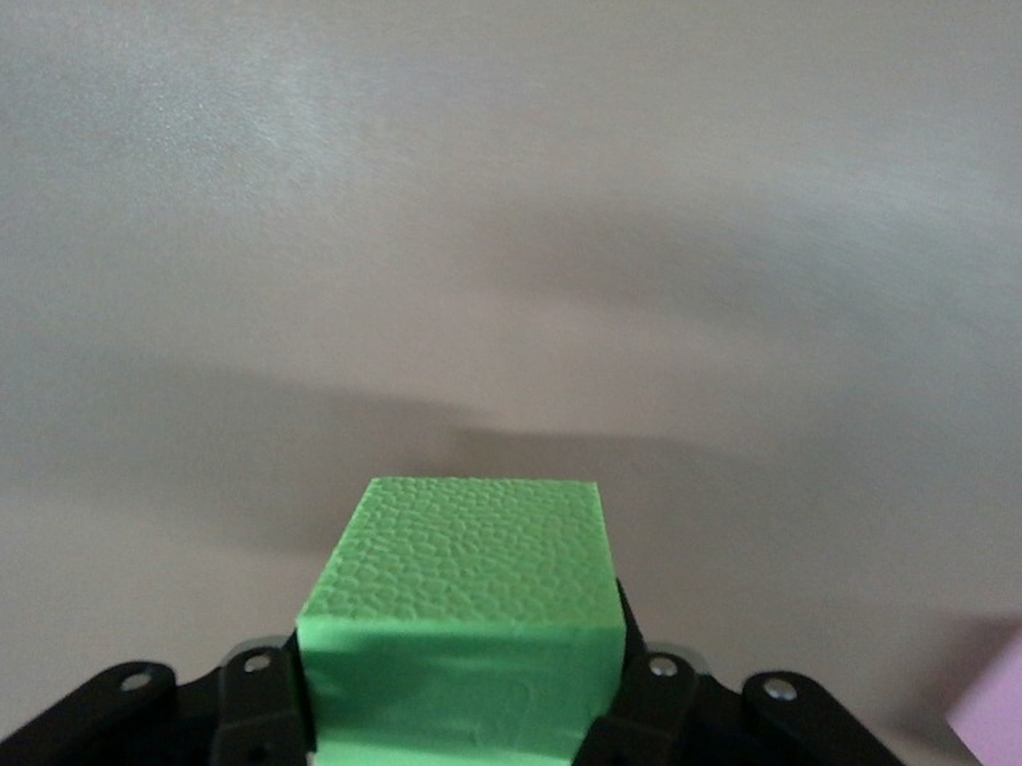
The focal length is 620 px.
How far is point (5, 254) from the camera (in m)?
0.202
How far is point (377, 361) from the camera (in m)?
0.215
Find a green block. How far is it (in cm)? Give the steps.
Pixel: (463, 623)
Endpoints: (297, 622), (623, 622)
Size in the image = 623 − 297 = 326 px
True size ≈ 6.1 cm
Distance from the camera = focal length × true size ÷ size in the image = 620 × 6.1 ÷ 326 = 11.6 cm
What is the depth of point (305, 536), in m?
0.236
